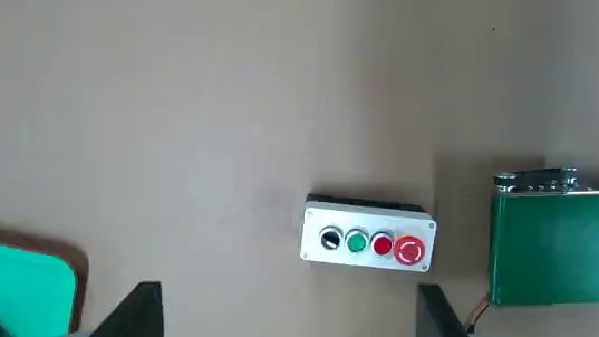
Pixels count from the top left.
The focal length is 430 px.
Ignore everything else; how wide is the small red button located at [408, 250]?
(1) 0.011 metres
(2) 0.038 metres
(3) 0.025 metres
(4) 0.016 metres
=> 2
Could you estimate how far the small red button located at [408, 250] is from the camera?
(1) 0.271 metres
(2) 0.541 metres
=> 2
